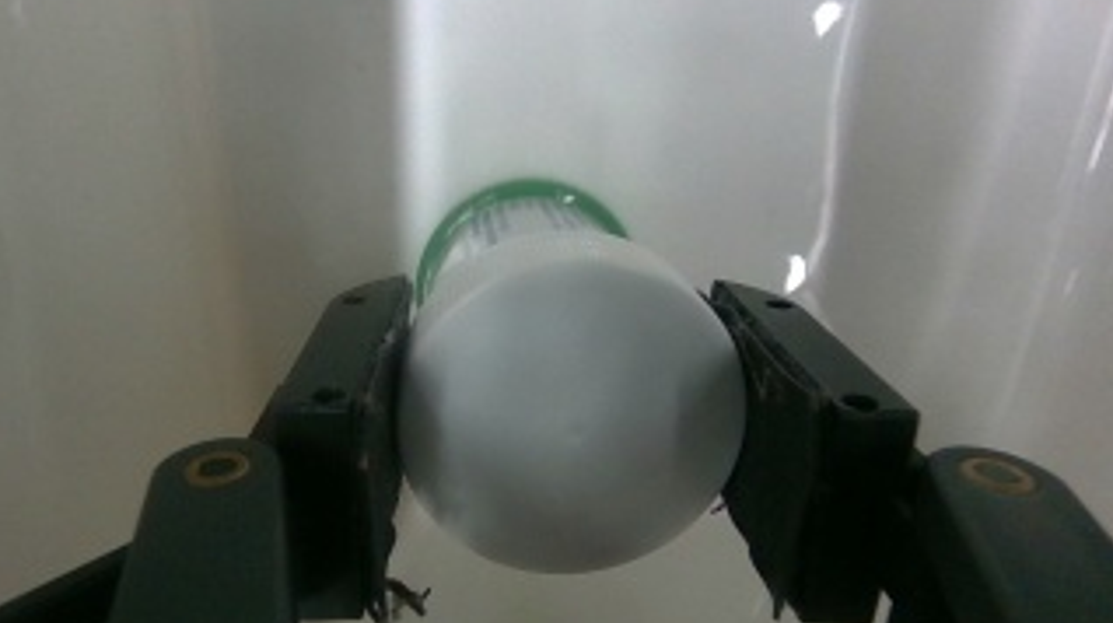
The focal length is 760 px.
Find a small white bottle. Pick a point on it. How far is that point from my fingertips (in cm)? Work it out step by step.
Where the fingertips would meet: pixel (542, 351), depth: about 11.2 cm
Small white bottle: pixel (572, 386), depth: about 8.4 cm
Forward = object depth - fingertip depth = 8.4 - 11.2 = -2.8 cm
Right of the fingertips: about 0.1 cm
Down from the fingertips: about 0.2 cm
Distance = sqrt(forward^2 + right^2 + down^2) = sqrt((-2.8)^2 + 0.1^2 + 0.2^2) = 2.8 cm
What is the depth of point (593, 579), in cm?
17.1
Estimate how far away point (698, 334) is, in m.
0.08
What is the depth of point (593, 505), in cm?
8.6
